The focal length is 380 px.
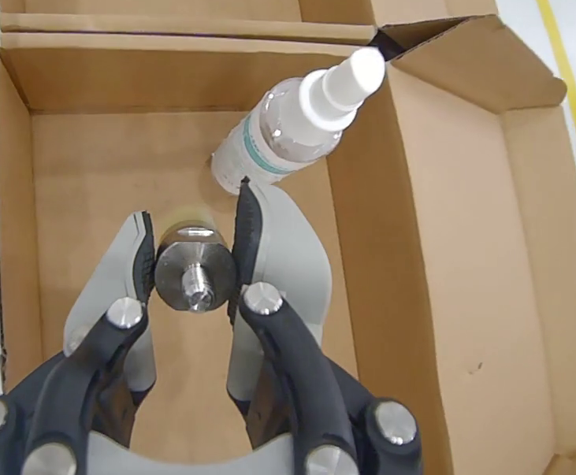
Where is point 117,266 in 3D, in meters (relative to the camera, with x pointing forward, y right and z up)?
(0.095, -0.046, -0.008)

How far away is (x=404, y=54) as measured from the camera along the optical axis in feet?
0.761

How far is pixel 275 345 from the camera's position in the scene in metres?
0.082

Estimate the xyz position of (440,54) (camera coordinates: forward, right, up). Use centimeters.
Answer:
(24.4, 9.3, 11.3)

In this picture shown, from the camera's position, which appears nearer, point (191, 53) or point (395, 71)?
point (191, 53)

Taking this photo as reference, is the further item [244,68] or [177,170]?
[177,170]

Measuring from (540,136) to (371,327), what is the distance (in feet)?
0.867

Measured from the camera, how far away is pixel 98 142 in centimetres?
22.0

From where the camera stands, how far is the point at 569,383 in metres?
0.382

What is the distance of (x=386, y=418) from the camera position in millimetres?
78

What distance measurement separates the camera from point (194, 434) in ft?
0.764

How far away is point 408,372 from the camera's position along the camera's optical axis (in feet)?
0.825

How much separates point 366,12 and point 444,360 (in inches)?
8.48

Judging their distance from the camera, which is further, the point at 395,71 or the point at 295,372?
the point at 395,71

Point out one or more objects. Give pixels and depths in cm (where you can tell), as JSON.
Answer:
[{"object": "small white-capped bottle", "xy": [297, 127], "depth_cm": 16.0}, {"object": "threaded stud", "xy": [193, 281]}]

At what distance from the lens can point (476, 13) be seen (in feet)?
1.352

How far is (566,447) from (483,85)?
326mm

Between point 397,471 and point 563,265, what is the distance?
1.285 feet
